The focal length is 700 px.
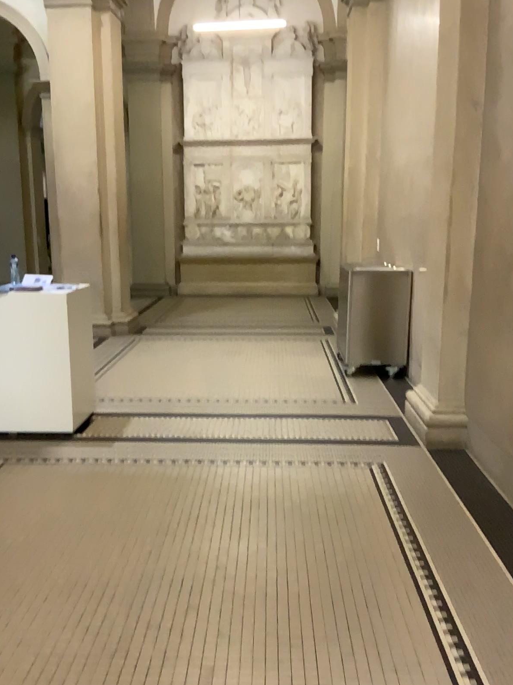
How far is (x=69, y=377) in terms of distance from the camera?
4712 mm

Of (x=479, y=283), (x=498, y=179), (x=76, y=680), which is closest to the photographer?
(x=76, y=680)

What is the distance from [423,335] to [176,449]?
1851mm

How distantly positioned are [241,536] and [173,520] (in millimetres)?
382

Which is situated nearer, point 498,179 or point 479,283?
point 498,179

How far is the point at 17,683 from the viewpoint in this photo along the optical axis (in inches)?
87.2

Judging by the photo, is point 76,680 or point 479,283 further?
point 479,283

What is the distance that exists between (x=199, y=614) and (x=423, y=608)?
86 centimetres

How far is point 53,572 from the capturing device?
2.91 m

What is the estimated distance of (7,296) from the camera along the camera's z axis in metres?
4.63

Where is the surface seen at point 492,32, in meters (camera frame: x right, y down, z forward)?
(1.37, -1.80, 4.08)

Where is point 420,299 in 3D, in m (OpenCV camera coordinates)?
(1.13, -0.30, 4.80)

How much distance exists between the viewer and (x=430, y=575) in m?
2.92

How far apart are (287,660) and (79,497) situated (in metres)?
1.73

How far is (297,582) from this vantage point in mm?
2865

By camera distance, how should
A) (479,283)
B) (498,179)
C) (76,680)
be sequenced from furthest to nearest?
(479,283) → (498,179) → (76,680)

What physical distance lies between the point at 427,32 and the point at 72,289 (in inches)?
121

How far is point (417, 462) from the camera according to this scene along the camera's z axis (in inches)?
171

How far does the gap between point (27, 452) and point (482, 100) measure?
141 inches

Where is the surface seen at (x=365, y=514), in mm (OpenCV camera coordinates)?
(555, 875, 3551)

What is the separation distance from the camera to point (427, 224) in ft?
15.4

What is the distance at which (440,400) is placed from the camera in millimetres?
4703
